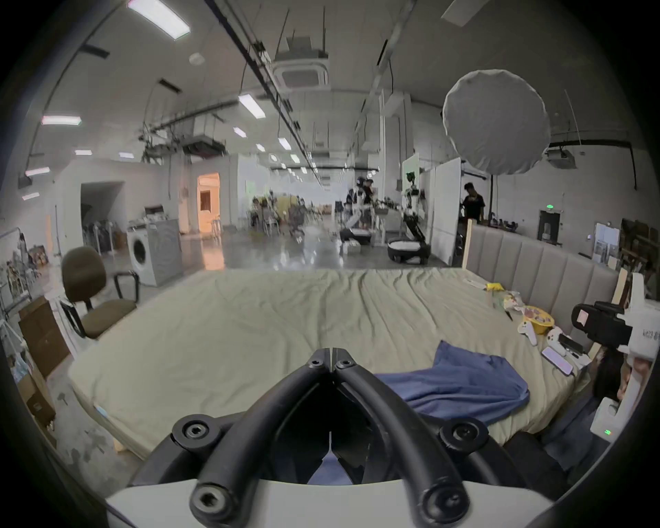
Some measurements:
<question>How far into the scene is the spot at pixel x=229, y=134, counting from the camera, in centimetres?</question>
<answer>About 599.9 centimetres</answer>
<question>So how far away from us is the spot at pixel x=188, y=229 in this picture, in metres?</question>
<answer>About 6.303 metres</answer>
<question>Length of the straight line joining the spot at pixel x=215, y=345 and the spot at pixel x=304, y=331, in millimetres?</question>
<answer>About 296 millimetres</answer>
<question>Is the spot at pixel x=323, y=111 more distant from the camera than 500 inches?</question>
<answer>No</answer>
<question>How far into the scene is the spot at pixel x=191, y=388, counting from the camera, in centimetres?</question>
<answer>About 33.7 centimetres</answer>
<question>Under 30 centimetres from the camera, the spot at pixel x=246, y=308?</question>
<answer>No</answer>
